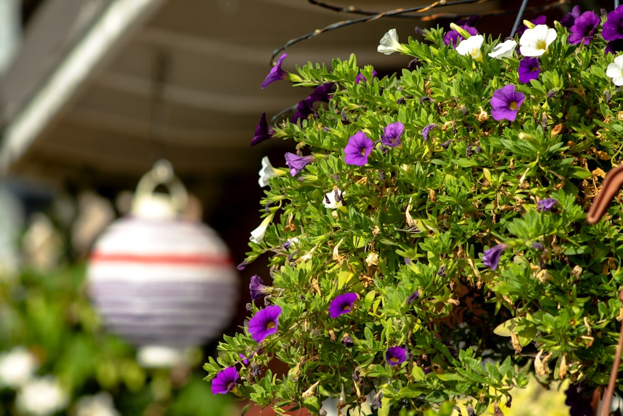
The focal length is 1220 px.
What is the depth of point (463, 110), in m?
0.79
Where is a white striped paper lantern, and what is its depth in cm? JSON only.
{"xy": [162, 280], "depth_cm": 191.7}
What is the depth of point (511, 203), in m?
0.78
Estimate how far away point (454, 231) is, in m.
0.79
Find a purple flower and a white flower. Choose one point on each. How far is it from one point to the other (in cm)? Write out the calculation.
Purple flower: pixel (264, 322), depth: about 81.6 cm
White flower: pixel (536, 40), depth: about 78.8 cm
Difference in the image plane: about 25.5 cm
Depth difference = 81.6 - 78.8 = 2.8 cm
Straight-line distance = sqrt(difference in the image plane^2 + depth difference^2) = sqrt(25.5^2 + 2.8^2) = 25.7 cm
